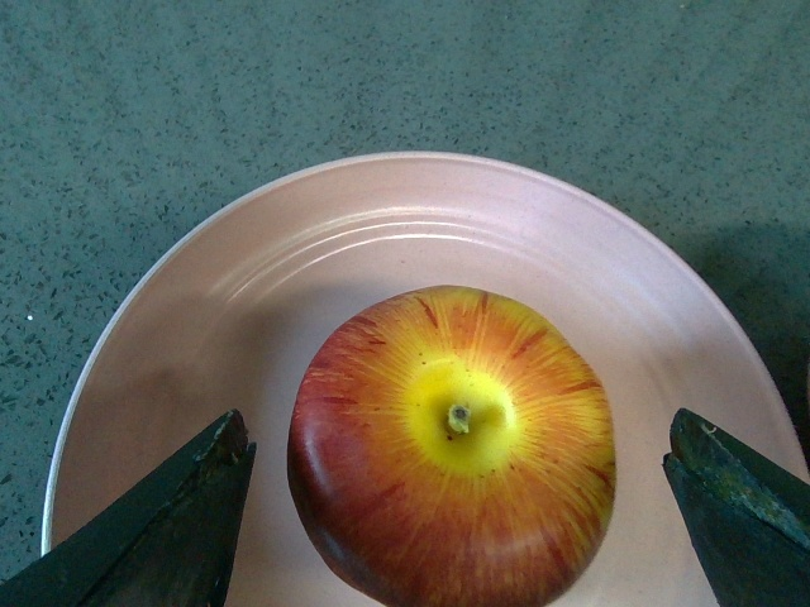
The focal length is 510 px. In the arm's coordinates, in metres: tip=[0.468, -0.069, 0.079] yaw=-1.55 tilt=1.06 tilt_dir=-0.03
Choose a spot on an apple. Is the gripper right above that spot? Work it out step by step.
Apple: at (451, 455)
Where the gripper would land: (449, 416)
Error right in the picture ≈ -0.002 m
Error up in the picture ≈ -0.010 m
Picture right, in the arm's axes = (cos(yaw), sin(yaw)) = (cos(-1.55), sin(-1.55)) = (0.021, -1.000)
Picture up, in the arm's axes = (-sin(yaw), cos(yaw)) = (1.000, 0.021)
Move = error right * picture right + error up * picture up = -0.002 * (0.021, -1.000) + (-0.010) * (1.000, 0.021) = (-0.010, 0.002) m
Target = tip + move = (0.468, -0.069) + (-0.010, 0.002) = (0.458, -0.067) m
Distance to move = sqrt((-0.010)^2 + 0.002^2) = 0.010 m
Lined up (within 0.02 m)? 0.010 < 0.02, so yes
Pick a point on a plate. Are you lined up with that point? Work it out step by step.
Plate: at (220, 329)
Where the gripper would land: (449, 416)
Error right in the picture ≈ -0.061 m
Error up in the picture ≈ 0.039 m
Picture right, in the arm's axes = (cos(yaw), sin(yaw)) = (cos(-1.55), sin(-1.55)) = (0.021, -1.000)
Picture up, in the arm's axes = (-sin(yaw), cos(yaw)) = (1.000, 0.021)
Move = error right * picture right + error up * picture up = -0.061 * (0.021, -1.000) + 0.039 * (1.000, 0.021) = (0.038, 0.062) m
Target = tip + move = (0.468, -0.069) + (0.038, 0.062) = (0.506, -0.007) m
Distance to move = sqrt(0.038^2 + 0.062^2) = 0.073 m
Lined up (within 0.02 m)? 0.073 >= 0.02, so no
